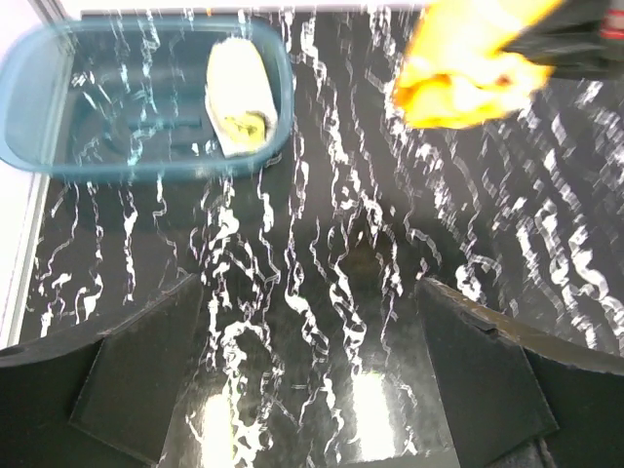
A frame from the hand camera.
- I need to know if point 85,399 is closer than 20 cm to the camera.
- yes
- Distance of point 510,298 from the lens? A rough figure will do.
- 48 cm
- Tell me the distance from the camera to point 270,338. A rough figure will do.
- 44 cm
- From where this photo was taken, how far away is point 127,257? A rough figure will do.
- 47 cm
- Is it the case that point 279,336 is closer to the camera than point 246,55?
- yes
